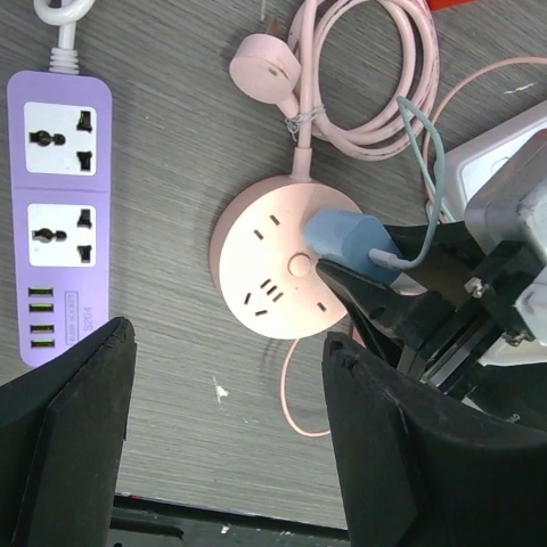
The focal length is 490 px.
Taking the purple power strip as reference, the pale blue plug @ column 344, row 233 appears on the right side in the photo.
The way the pale blue plug must go, vertically in the frame, to land at the purple power strip is up.
